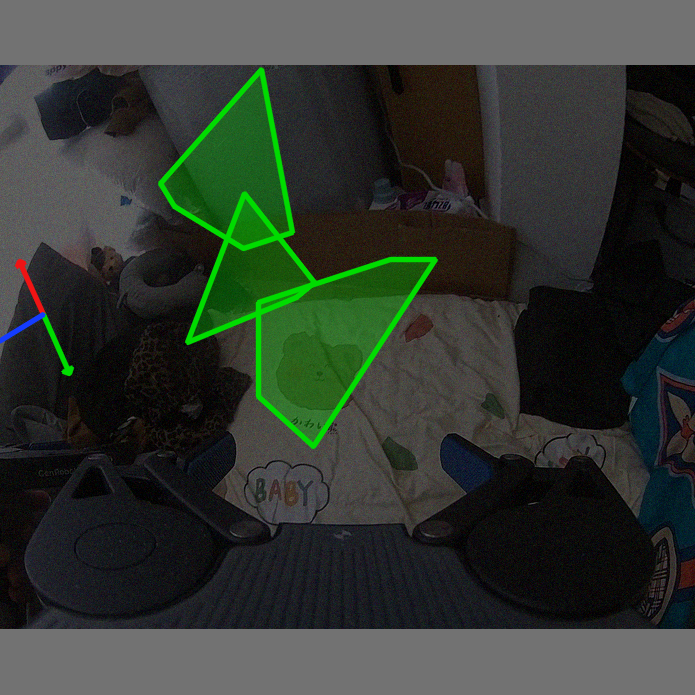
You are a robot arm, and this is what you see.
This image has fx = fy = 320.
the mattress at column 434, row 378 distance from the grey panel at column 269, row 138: 64.0 centimetres
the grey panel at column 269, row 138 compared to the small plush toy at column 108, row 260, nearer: The grey panel
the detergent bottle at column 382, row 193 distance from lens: 70.0 centimetres
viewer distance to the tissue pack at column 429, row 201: 63.5 centimetres
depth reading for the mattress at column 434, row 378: 63.5 centimetres
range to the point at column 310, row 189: 69.6 centimetres
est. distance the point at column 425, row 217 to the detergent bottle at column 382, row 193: 15.2 centimetres
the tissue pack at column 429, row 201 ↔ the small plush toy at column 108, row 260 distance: 93.7 centimetres
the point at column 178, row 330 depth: 69.2 centimetres
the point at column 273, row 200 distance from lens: 74.3 centimetres
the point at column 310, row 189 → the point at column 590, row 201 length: 62.3 centimetres
